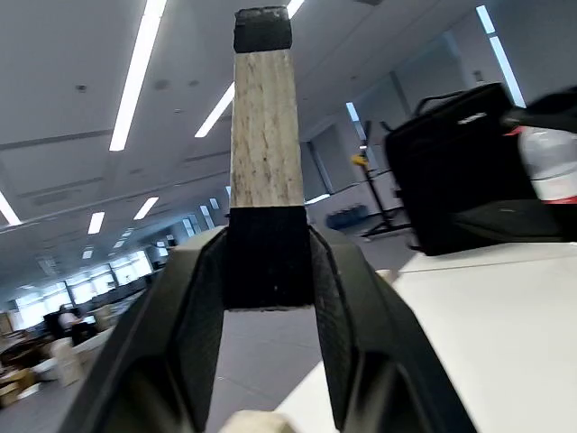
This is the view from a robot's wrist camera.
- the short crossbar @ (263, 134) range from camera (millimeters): 110
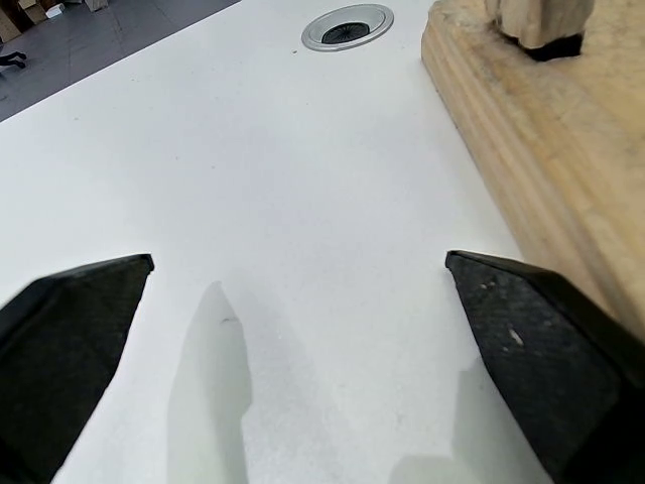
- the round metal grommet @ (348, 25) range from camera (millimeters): 237
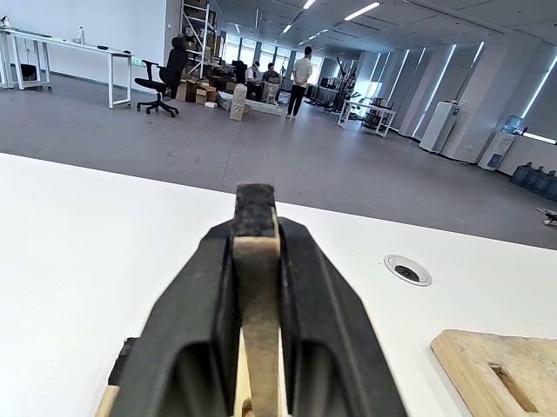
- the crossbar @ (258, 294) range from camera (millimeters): 75
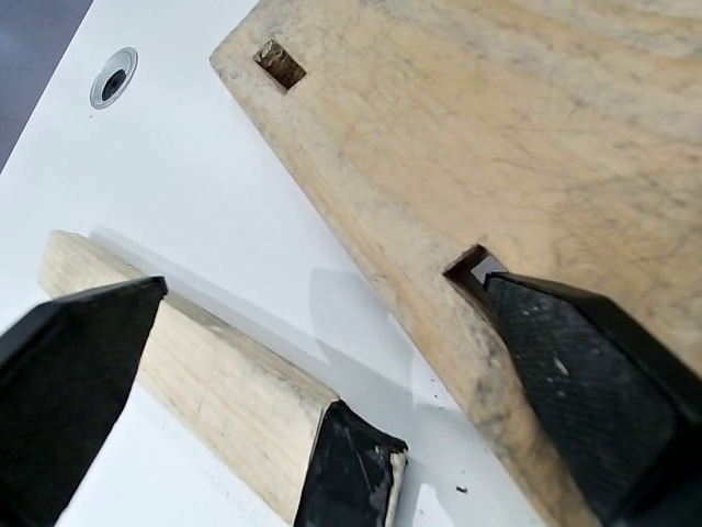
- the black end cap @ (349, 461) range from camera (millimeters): 102
